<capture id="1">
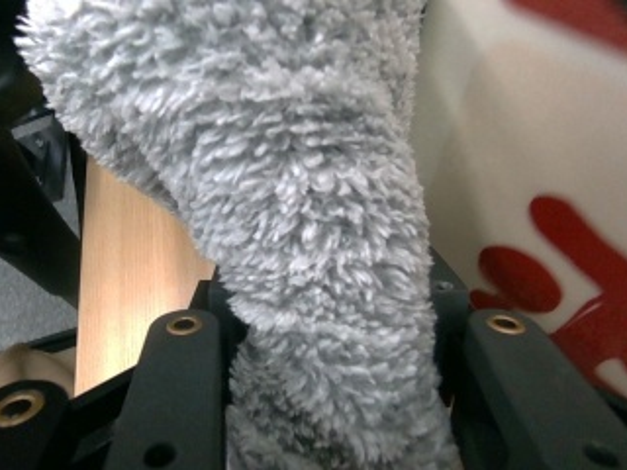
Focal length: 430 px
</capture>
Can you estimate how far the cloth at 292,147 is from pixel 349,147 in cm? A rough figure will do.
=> 1cm
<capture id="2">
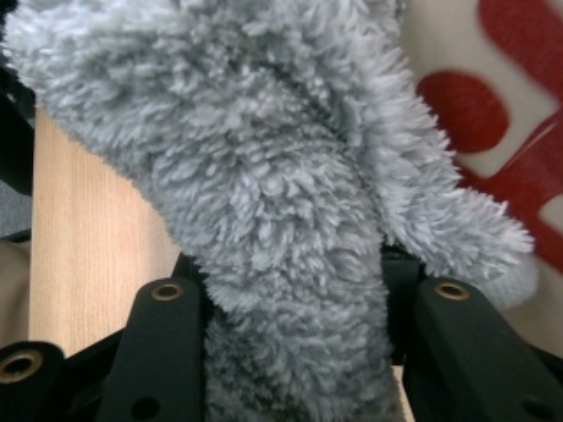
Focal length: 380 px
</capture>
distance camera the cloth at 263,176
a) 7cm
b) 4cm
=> a)
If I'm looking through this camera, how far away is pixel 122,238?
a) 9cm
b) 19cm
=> b)
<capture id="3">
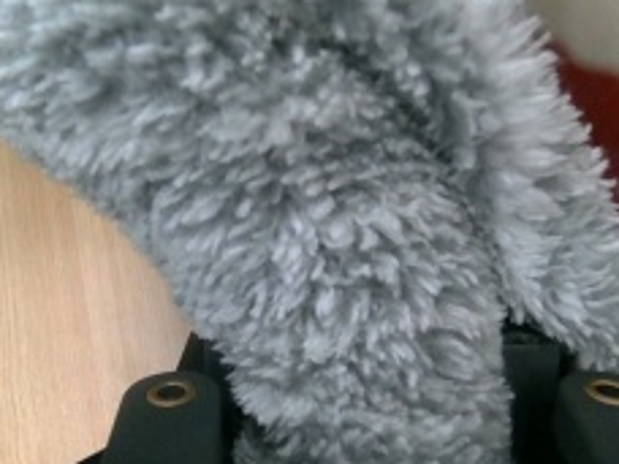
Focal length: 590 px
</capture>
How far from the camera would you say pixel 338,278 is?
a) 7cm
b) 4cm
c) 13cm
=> a)
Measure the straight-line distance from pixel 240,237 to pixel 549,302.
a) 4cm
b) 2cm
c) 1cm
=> a)
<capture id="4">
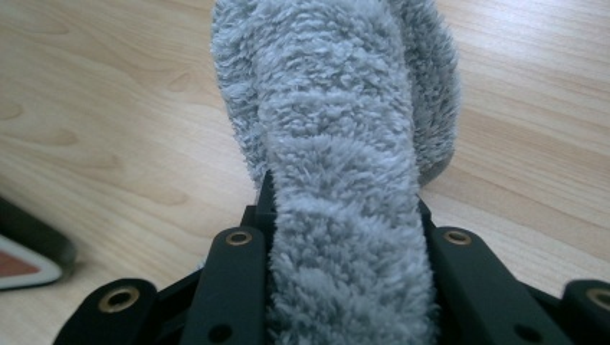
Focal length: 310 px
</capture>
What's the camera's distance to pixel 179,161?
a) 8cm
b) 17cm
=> b)
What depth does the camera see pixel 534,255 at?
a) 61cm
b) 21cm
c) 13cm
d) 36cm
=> c)
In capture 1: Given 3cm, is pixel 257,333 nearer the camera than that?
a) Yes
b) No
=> b)
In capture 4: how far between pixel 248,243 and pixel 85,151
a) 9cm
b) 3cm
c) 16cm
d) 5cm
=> c)
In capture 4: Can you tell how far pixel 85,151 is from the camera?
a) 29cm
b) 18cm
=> b)
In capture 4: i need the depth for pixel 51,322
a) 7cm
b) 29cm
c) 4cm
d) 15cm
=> d)
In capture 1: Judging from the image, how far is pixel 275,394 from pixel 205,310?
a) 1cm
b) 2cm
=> b)
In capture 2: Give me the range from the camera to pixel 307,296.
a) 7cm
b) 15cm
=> a)
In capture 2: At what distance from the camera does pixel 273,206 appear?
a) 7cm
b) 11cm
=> a)
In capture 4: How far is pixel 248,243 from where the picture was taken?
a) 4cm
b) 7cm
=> b)
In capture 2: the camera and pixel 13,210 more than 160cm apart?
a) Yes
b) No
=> b)
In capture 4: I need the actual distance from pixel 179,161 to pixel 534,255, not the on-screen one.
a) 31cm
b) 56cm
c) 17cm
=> c)
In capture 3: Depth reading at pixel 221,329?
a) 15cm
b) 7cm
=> b)
